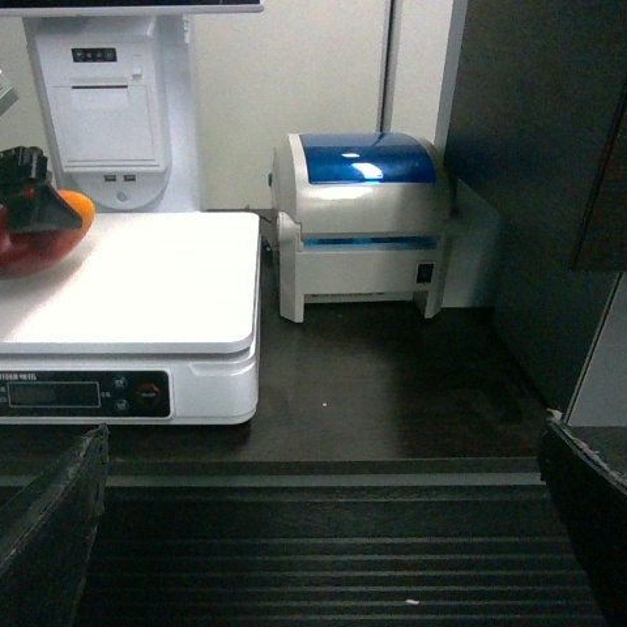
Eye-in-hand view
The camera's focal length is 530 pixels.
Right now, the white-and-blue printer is four hundred thirty-five millimetres from the gripper tips.
